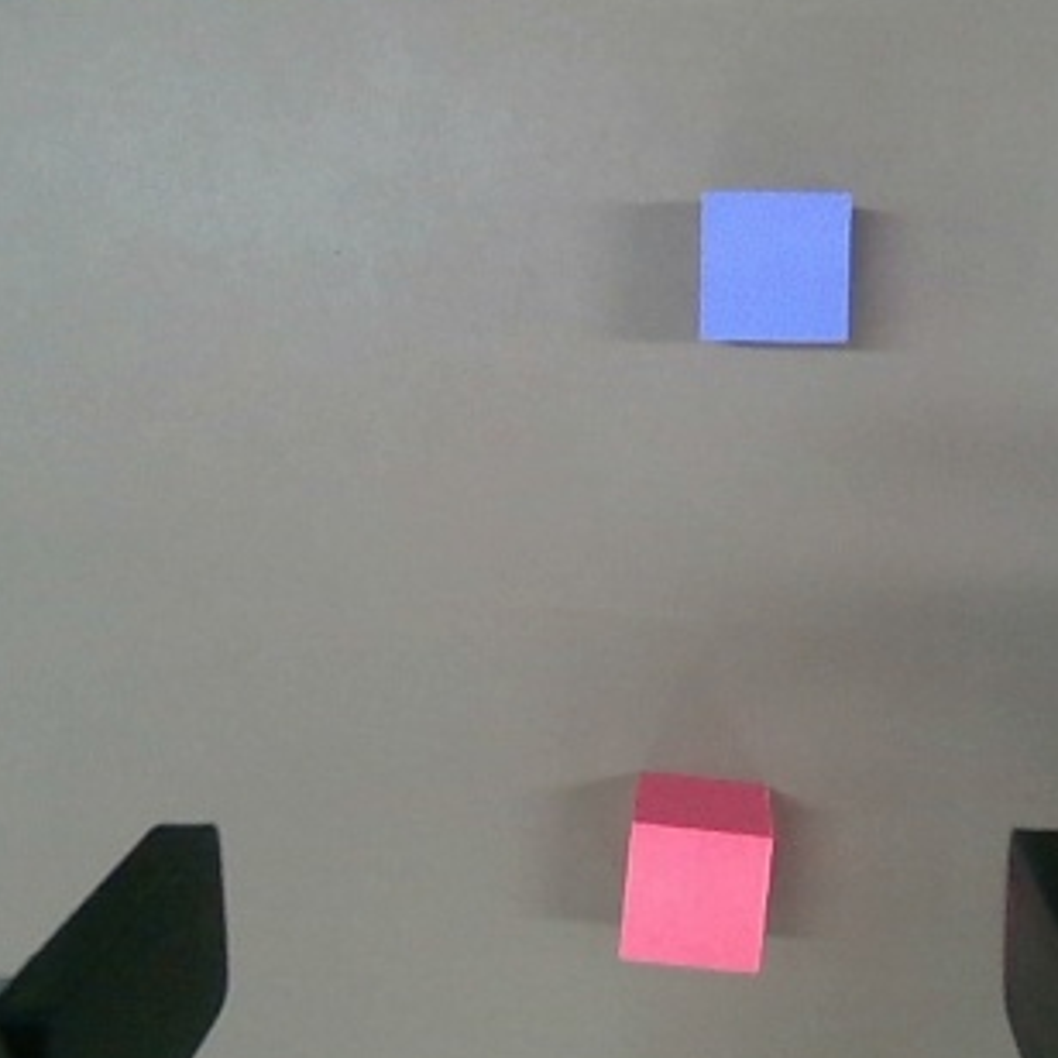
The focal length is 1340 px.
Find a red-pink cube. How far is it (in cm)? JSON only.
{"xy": [695, 870], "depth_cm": 56.0}
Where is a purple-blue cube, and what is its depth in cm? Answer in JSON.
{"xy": [774, 269], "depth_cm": 53.9}
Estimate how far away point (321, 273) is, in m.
0.599
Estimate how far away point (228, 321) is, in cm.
60.1
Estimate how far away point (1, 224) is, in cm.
59.8
